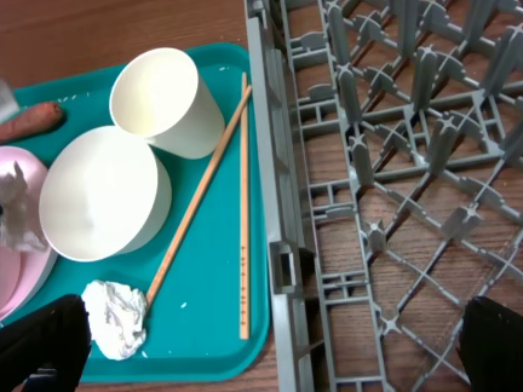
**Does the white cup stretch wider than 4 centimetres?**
Yep

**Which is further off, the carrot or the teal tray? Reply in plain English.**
The carrot, I'd say.

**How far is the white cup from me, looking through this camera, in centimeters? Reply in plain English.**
Looks like 34.5 centimetres.

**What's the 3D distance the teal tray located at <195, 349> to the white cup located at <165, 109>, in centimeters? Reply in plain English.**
They're about 20.4 centimetres apart.

